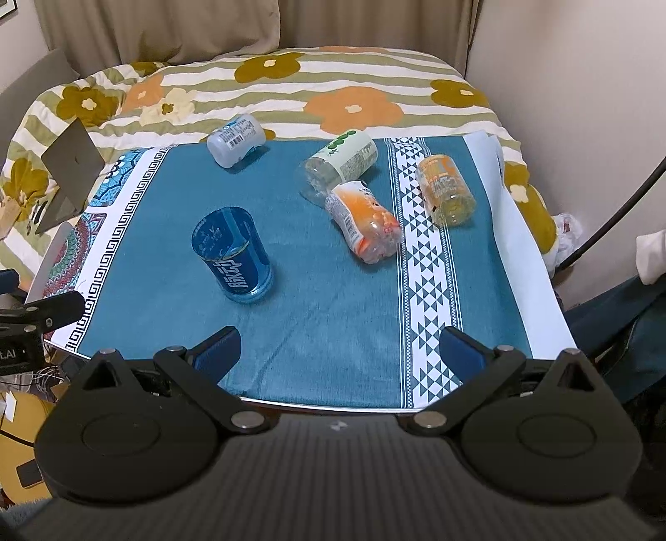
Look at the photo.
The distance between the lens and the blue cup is 322 millimeters.
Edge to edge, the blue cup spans 56 millimeters.
